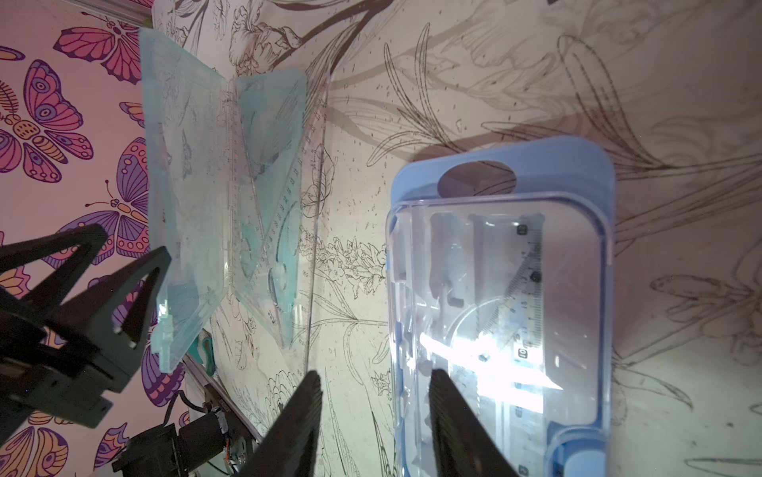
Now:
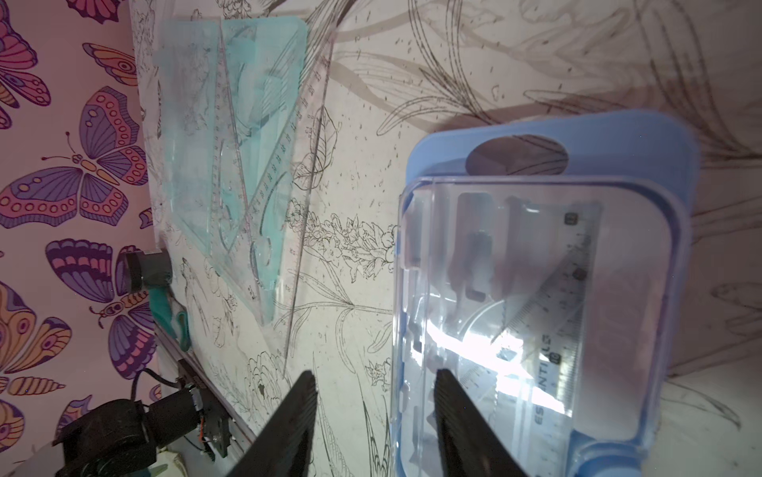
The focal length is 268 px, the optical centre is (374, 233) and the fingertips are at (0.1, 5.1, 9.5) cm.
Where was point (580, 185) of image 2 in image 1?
[524, 201]
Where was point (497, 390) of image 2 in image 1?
[481, 388]
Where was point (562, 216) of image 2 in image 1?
[515, 228]
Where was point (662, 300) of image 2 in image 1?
[600, 296]
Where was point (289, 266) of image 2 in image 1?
[302, 287]
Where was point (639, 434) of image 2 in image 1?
[598, 417]
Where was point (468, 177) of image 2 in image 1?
[438, 199]
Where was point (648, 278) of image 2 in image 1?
[587, 277]
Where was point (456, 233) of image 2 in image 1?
[432, 249]
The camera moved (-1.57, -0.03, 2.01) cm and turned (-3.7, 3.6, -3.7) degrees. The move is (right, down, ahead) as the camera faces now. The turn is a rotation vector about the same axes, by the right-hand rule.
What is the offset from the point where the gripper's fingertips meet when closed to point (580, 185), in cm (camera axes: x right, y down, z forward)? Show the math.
Match in image 1: (524, 201)
Lens distortion: small
With the camera's turn undone = (524, 201) rotated by (3.7, -3.6, 3.7) degrees = (506, 194)
Shift in x = 506 - 580 = -74 px
Pixels from centre = 506 - 374 = 132 px
Depth = (focal length · move right - pixels from centre · move ahead) / shift = (268 · (-1.57) - 132 · 2.01) / (-74) = (-420.76 - 265.32) / (-74) = -686.08 / (-74) = 9.3 cm
Right of the camera = (x - centre x) · depth / focal length = (580 - 374) · 9.3 / 268 = 7.1 cm
Down from the camera = (y - centre y) · depth / focal length = (185 - 233) · 9.3 / 268 = -1.7 cm
Offset = (right, down, depth) - fingertips = (7.1, -1.7, 9.3) - (0.1, 5.1, 9.5) = (7.0, -6.8, -0.2) cm
Is that point where the fingertips would close? no
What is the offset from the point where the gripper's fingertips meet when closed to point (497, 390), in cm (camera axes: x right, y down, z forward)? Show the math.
Match in image 1: (481, 388)
Lens distortion: small
With the camera's turn undone = (481, 388) rotated by (3.7, -3.6, 3.7) degrees = (450, 368)
Shift in x = 450 - 497 = -47 px
Pixels from centre = 450 - 374 = 76 px
Depth = (focal length · move right - pixels from centre · move ahead) / shift = (268 · (-1.57) - 76 · 2.01) / (-47) = (-420.76 - 152.76) / (-47) = -573.52 / (-47) = 12.2 cm
Right of the camera ≈ 5.7 cm
Down from the camera ≈ 6.7 cm
Offset = (right, down, depth) - fingertips = (5.7, 6.7, 12.2) - (0.1, 5.1, 9.5) = (5.6, 1.6, 2.7) cm
Is that point where the fingertips would close? no
